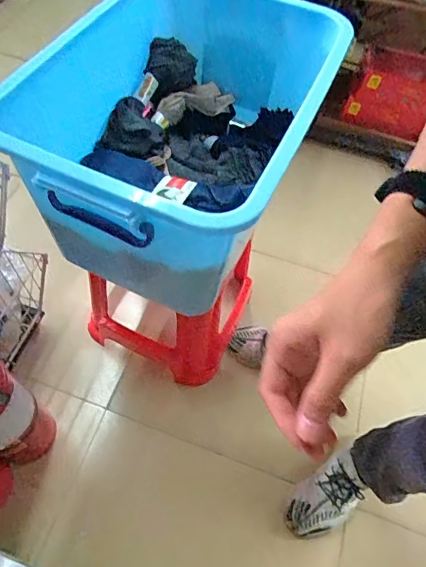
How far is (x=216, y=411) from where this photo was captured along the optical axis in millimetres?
1046

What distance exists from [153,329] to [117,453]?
30.8cm

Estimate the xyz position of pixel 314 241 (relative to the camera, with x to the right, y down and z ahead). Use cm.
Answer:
(31.1, -13.1, 132.0)

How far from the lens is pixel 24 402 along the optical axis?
82.5 cm

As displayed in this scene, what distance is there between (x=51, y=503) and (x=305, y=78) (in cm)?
102.0

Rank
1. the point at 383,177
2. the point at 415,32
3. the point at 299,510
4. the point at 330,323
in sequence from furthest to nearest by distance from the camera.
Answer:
the point at 415,32 > the point at 383,177 > the point at 299,510 > the point at 330,323

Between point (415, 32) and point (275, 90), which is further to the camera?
point (415, 32)

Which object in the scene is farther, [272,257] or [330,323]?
[272,257]

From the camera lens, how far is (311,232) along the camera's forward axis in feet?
4.316

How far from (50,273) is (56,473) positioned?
1.580 feet

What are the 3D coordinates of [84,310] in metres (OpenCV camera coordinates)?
(-0.350, 0.072, 1.131)

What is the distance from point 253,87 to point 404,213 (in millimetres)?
590

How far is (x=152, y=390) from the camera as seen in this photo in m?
1.040

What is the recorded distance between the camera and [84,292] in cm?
113.4

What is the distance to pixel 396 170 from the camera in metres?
1.460

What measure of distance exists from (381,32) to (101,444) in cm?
163.7

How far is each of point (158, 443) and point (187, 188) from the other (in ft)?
2.130

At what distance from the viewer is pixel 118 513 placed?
95.2 cm

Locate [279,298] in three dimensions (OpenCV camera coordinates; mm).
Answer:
(200, 43, 1309)

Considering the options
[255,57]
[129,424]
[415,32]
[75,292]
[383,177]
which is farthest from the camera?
[415,32]

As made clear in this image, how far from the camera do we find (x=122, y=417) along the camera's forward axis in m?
1.022

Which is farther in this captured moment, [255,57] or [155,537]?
[155,537]

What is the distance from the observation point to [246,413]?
3.418 ft
